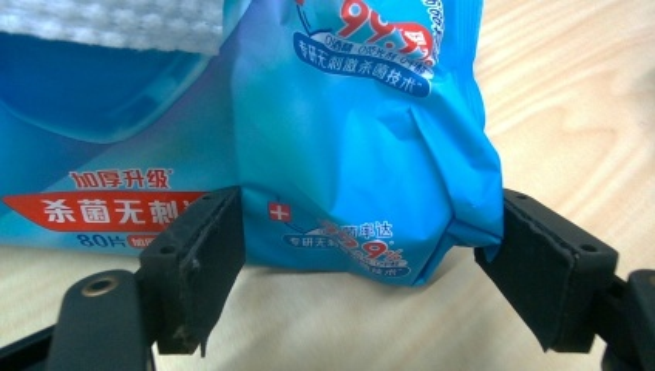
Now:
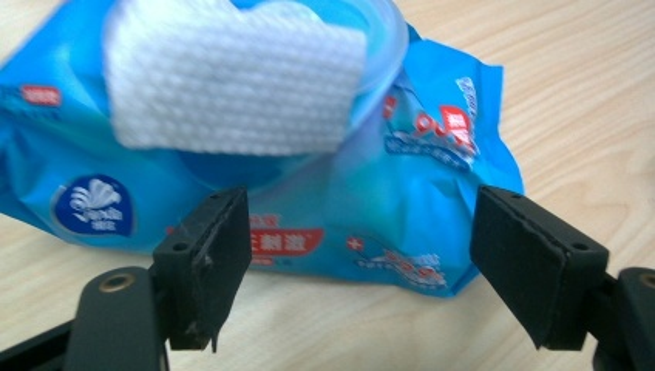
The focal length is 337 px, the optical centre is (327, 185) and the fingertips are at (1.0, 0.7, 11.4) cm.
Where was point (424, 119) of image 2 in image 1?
[354, 5]
